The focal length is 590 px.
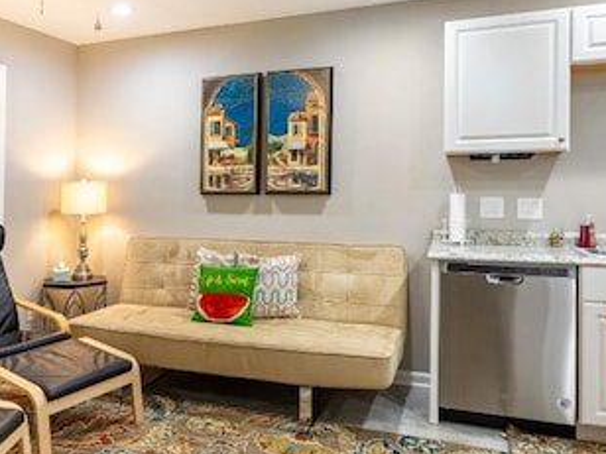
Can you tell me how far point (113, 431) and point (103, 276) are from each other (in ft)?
5.66

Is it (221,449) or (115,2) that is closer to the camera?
(221,449)

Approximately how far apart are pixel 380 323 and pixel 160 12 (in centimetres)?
249

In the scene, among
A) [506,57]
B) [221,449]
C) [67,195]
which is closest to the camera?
[221,449]

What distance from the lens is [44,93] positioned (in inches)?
164

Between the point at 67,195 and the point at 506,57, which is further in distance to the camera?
the point at 67,195

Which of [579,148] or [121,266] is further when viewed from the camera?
[121,266]

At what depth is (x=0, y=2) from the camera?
3.41 meters

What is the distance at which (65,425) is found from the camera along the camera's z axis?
3093mm

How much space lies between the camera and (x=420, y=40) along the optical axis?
12.8 ft

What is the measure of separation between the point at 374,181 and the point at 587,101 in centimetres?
125

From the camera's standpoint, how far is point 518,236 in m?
3.82

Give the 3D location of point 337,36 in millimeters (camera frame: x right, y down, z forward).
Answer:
(209, -1293, 4015)

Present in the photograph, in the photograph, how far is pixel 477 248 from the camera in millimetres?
3588

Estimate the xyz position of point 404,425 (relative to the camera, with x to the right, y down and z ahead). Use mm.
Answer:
(511, 1067, 3430)

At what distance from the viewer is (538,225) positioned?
380 cm

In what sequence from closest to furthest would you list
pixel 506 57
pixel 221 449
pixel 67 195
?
pixel 221 449 → pixel 506 57 → pixel 67 195

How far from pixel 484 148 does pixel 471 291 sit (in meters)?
0.83

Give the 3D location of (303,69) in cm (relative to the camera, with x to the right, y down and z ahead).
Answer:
(-1, -108, 405)

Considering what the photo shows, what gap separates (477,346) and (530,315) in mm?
308

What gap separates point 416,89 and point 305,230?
46.1 inches

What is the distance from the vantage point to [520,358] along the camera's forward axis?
3324 mm

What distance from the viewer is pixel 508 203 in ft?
12.6
